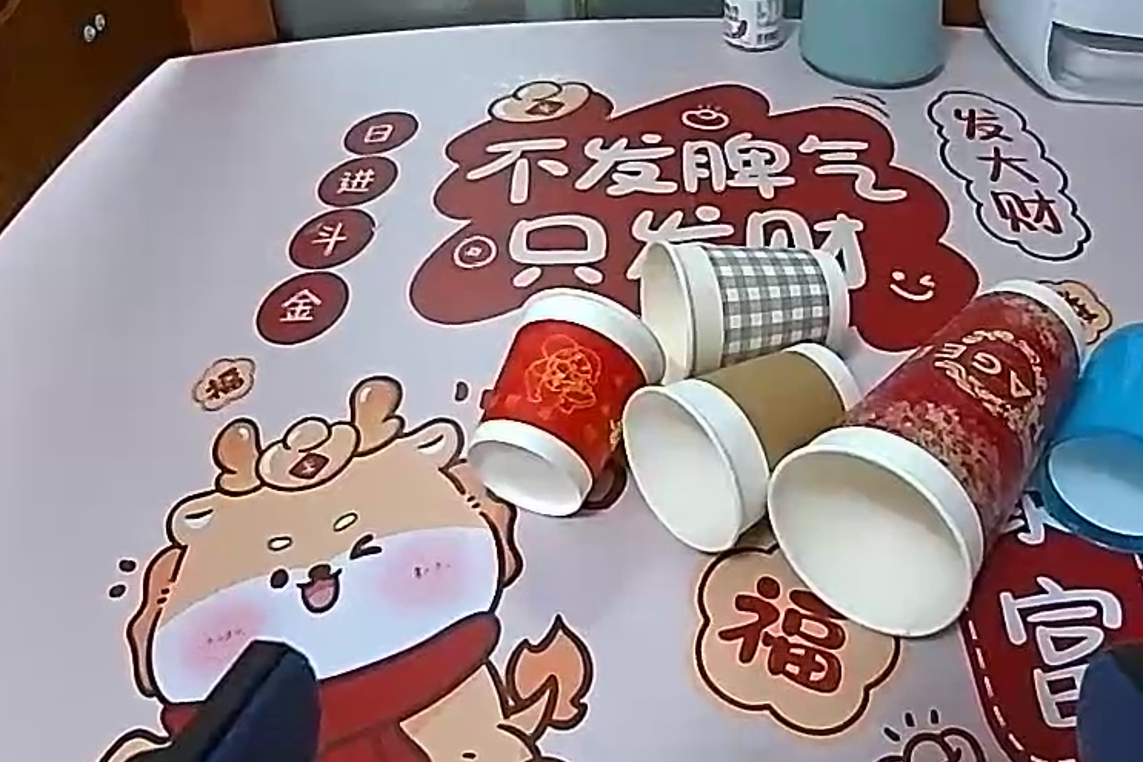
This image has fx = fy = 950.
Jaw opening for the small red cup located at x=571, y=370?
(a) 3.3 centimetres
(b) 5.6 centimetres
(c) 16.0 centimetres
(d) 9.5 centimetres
b
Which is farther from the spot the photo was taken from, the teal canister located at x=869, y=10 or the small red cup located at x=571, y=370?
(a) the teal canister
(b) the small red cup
a
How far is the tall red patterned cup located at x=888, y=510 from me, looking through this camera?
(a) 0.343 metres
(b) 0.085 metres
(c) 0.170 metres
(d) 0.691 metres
a
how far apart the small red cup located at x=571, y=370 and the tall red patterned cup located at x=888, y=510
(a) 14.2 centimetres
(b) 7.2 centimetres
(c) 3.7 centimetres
a
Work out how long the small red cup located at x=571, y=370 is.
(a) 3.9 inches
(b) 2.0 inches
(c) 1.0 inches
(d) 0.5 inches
a
